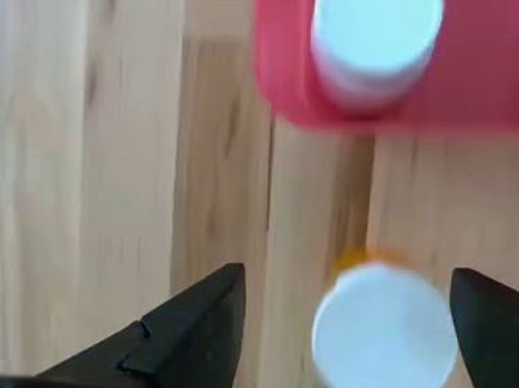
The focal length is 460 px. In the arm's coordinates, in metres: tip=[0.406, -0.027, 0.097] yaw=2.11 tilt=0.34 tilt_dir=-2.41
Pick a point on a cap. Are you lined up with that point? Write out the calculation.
Cap: pixel (384, 338)
Spot straight below the gripper: (353, 269)
Error right in the image ≈ 0.009 m
Error up in the image ≈ -0.022 m
Image right, in the arm's axes = (cos(yaw), sin(yaw)) = (cos(2.11), sin(2.11)) = (-0.513, 0.858)
Image up, in the arm's axes = (-sin(yaw), cos(yaw)) = (-0.858, -0.513)
Move = error right × image right + error up × image up = 0.009 × (-0.513, 0.858) + (-0.022) × (-0.858, -0.513) = (0.014, 0.019) m
Target = tip + move = (0.406, -0.027) + (0.014, 0.019) = (0.420, -0.008) m
Length of the move = √(0.014² + 0.019²) = 0.024 m
Lined up (within 0.02 m)? 0.024 ≥ 0.02, so no
